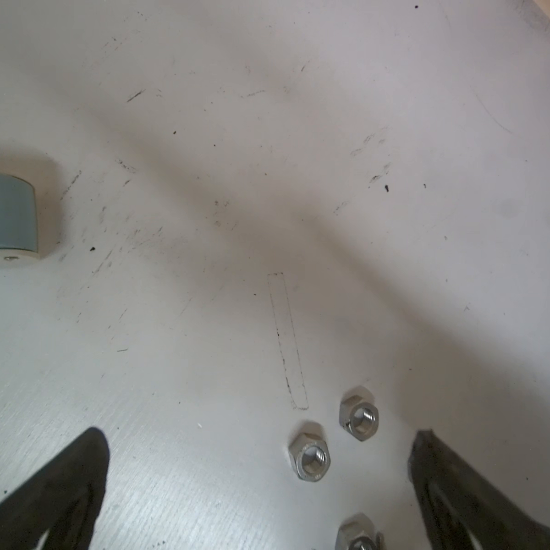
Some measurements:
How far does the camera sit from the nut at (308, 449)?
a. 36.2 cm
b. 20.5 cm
b.
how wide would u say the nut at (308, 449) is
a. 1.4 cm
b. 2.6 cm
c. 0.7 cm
b.
